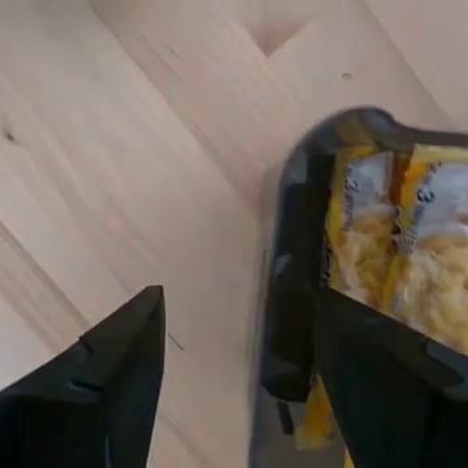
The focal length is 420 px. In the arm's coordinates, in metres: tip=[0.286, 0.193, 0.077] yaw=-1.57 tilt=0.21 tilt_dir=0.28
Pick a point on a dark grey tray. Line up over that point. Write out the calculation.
Dark grey tray: at (281, 260)
Going straight down, the gripper lands at: (240, 244)
Error right in the picture ≈ 0.018 m
Error up in the picture ≈ -0.007 m
Picture right, in the arm's axes = (cos(yaw), sin(yaw)) = (cos(-1.57), sin(-1.57)) = (0.001, -1.000)
Picture up, in the arm's axes = (-sin(yaw), cos(yaw)) = (1.000, 0.001)
Move = error right × picture right + error up × picture up = 0.018 × (0.001, -1.000) + (-0.007) × (1.000, 0.001) = (-0.007, -0.018) m
New position = tip + move = (0.286, 0.193) + (-0.007, -0.018) = (0.279, 0.175) m
Length of the move = √((-0.007)² + (-0.018)²) = 0.019 m
Lined up to begin with (within 0.02 m)? 0.019 < 0.02, so yes
